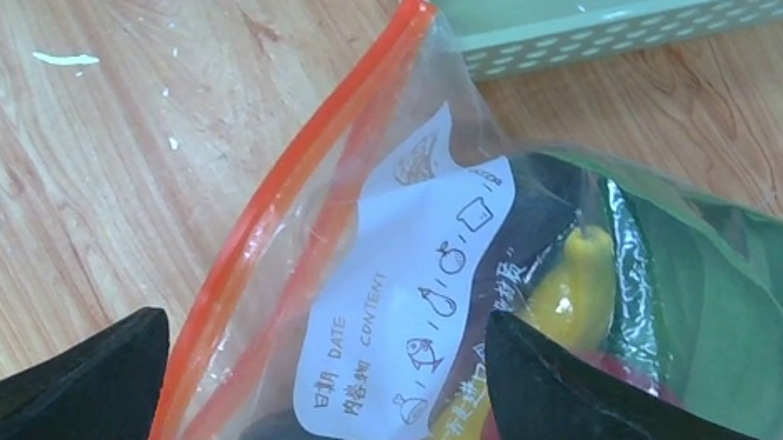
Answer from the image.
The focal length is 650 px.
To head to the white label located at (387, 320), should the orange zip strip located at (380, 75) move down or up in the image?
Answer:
down
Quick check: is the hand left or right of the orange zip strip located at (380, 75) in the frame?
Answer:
left
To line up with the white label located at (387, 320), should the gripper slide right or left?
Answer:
right
